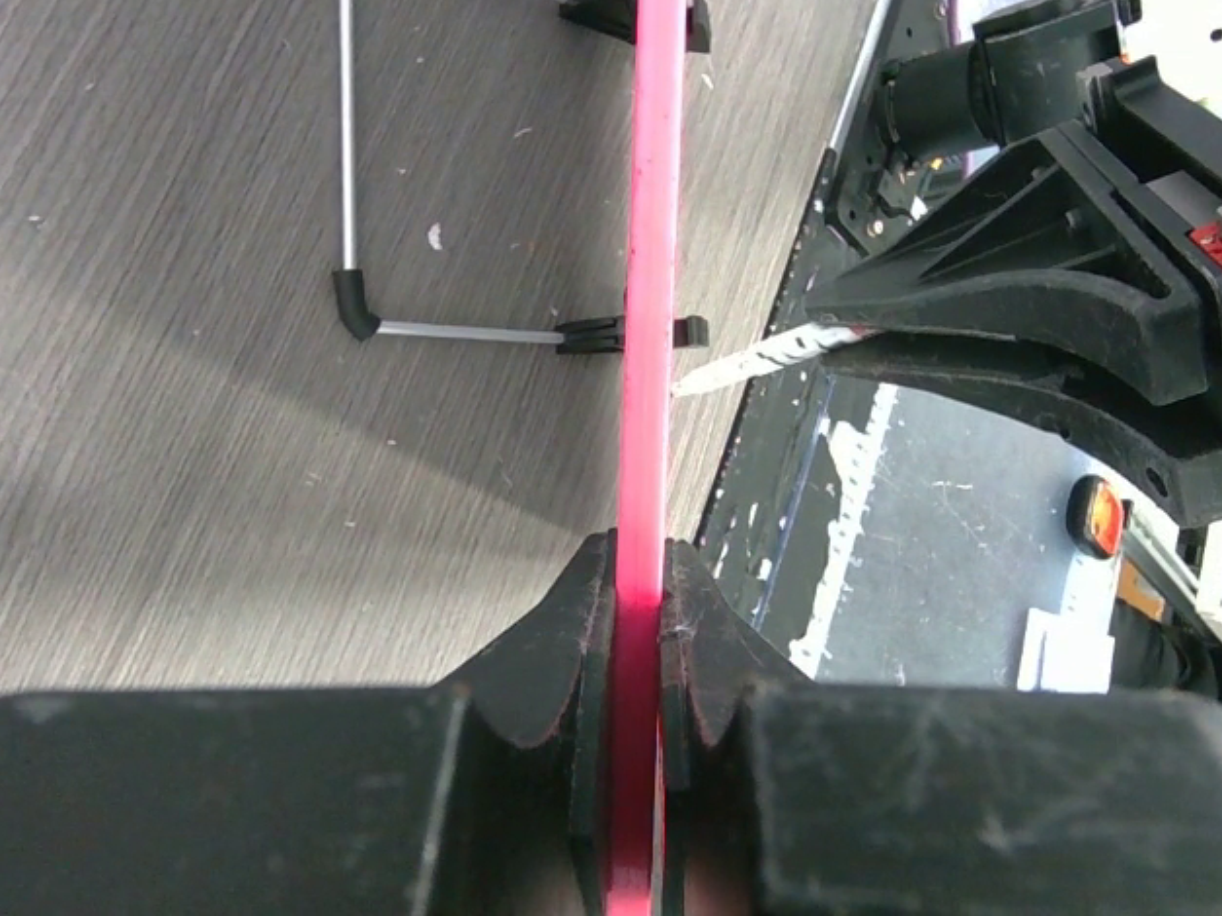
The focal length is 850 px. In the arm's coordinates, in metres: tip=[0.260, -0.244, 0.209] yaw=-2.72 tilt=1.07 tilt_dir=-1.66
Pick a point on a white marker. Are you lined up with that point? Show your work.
White marker: pixel (809, 340)
Spot straight below the gripper: (276, 505)
Gap right in the image ≈ 0.110 m
Gap up in the image ≈ 0.052 m
Image right, in the arm's axes = (cos(yaw), sin(yaw)) = (cos(-2.72), sin(-2.72)) = (-0.912, -0.409)
Image up, in the arm's axes = (-sin(yaw), cos(yaw)) = (0.409, -0.912)
Move = gap right × image right + gap up × image up = 0.110 × (-0.912, -0.409) + 0.052 × (0.409, -0.912) = (-0.079, -0.092) m
Goal = tip + move = (0.260, -0.244) + (-0.079, -0.092) = (0.181, -0.336) m
Distance to move = √((-0.079)² + (-0.092)²) = 0.121 m
Lined up (within 0.02 m)? 0.121 ≥ 0.02, so no
